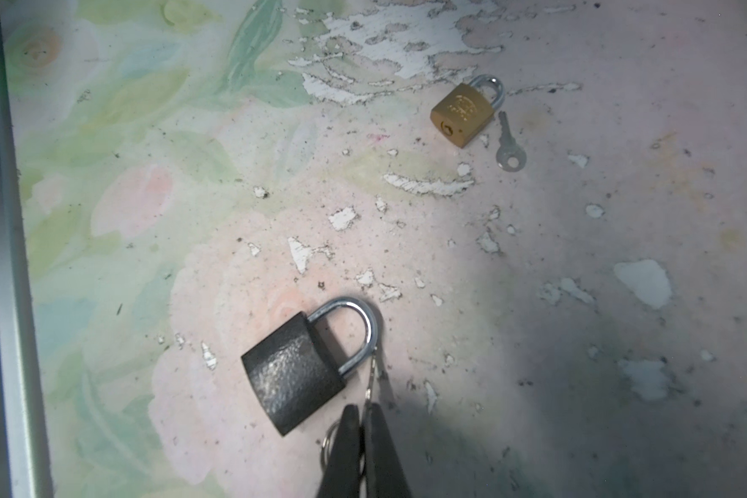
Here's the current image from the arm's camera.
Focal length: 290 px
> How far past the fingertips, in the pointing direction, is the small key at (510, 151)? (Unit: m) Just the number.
0.076
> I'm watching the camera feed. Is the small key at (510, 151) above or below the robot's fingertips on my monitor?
above
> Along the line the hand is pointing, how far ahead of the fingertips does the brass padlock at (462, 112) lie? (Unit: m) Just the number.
0.079
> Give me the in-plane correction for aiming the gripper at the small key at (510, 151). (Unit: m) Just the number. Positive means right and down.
(0.072, -0.068)
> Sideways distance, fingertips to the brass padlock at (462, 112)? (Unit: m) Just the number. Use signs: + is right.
0.048
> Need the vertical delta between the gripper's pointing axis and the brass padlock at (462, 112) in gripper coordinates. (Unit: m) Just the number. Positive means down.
-0.084
